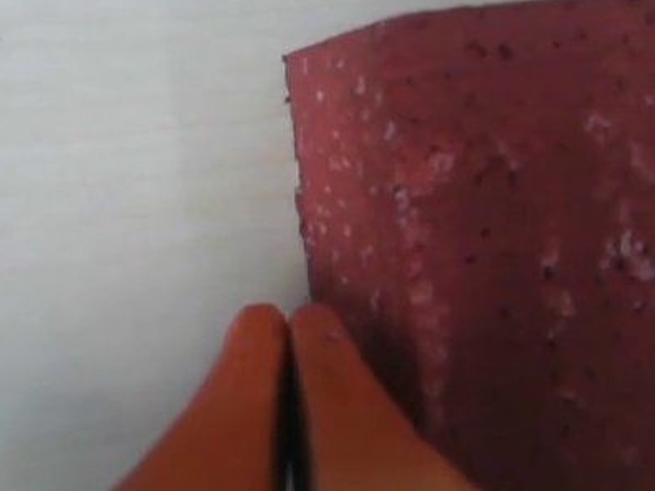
Does pixel (407, 219) or pixel (235, 111) sit farther from the camera? Pixel (235, 111).
Please determine whether pixel (440, 488) is closer to the camera than pixel (520, 134). Reply YES or NO. YES.
Out of pixel (465, 113) and pixel (7, 468), which is closer in? Pixel (465, 113).
How far is pixel (210, 400) from where the picture was taken (centimetres)? 9.0cm.
Find the distance between pixel (440, 488) and pixel (210, 400). I need it in centimetres. 2.8cm.
What is the direct line distance between pixel (465, 113) and pixel (7, 468) (centimetres)? 9.9cm.
How far do you reckon pixel (520, 134) is from pixel (407, 219) (centimetres)? 1.9cm.
